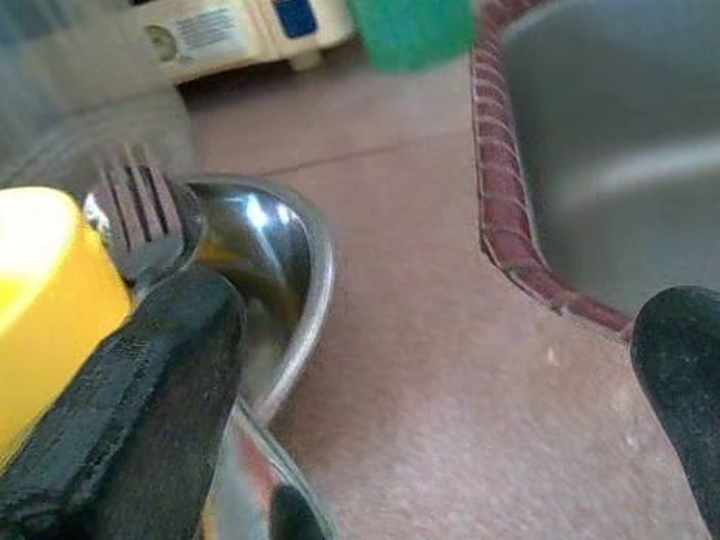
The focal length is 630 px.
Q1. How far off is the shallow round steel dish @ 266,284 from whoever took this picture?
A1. Roughly 19.3 cm.

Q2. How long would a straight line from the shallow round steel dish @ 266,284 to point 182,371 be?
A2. Roughly 11.8 cm.

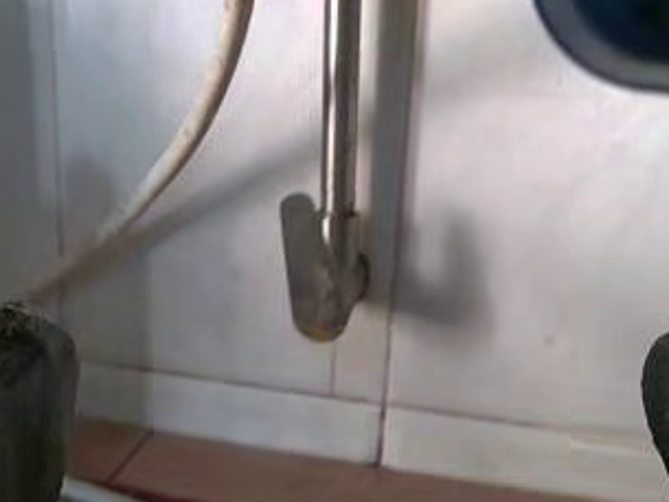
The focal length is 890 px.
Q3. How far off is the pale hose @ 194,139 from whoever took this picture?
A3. Roughly 41.5 cm.

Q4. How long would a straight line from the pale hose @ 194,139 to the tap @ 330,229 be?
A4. Roughly 7.7 cm.

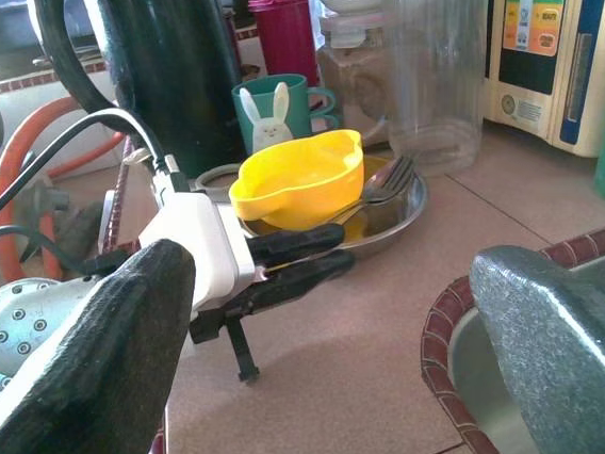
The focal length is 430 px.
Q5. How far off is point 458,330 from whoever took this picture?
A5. Roughly 27.3 cm.

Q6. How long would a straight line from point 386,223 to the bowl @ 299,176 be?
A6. Roughly 9.0 cm.

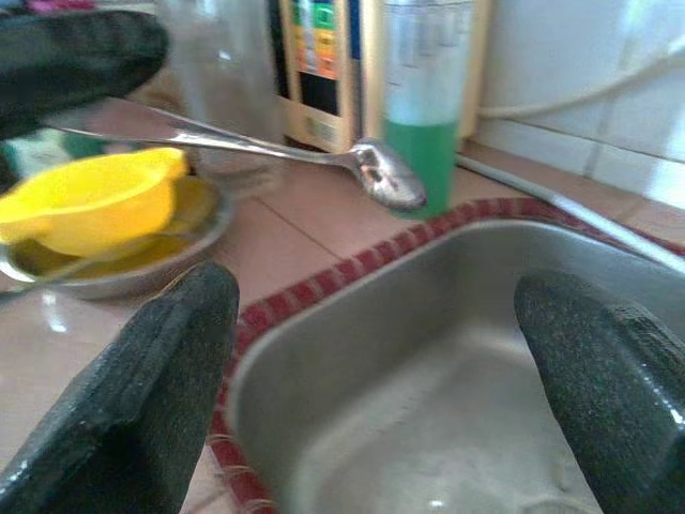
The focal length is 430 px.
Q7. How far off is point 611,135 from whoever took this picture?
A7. Roughly 39.1 cm.

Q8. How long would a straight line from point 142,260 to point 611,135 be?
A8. Roughly 41.6 cm.

